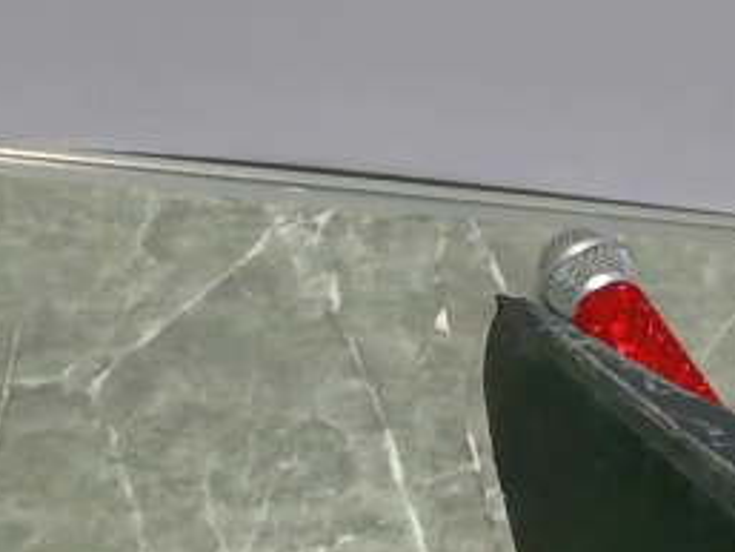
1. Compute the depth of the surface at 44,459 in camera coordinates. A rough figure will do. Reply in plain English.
Looking through the camera, the surface at 44,459 is about 0.49 metres away.
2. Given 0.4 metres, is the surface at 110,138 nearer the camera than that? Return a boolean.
False
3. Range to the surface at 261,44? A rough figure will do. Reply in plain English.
From where the picture was taken, the surface at 261,44 is about 0.64 metres away.
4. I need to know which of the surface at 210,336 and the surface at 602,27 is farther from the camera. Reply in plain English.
Of the pair the surface at 210,336 and the surface at 602,27, the one farther out is the surface at 602,27.
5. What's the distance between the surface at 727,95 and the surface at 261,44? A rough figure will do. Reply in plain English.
Going straight from the surface at 727,95 to the surface at 261,44 covers 0.28 metres.
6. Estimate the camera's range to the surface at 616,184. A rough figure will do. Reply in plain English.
The surface at 616,184 is at a depth of 0.74 metres.
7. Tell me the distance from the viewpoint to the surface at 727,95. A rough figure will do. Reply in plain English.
The surface at 727,95 lies at roughly 0.70 metres from the camera.
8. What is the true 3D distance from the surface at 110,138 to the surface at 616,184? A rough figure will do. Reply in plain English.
Measured in 3D, the distance from the surface at 110,138 to the surface at 616,184 is 0.32 metres.
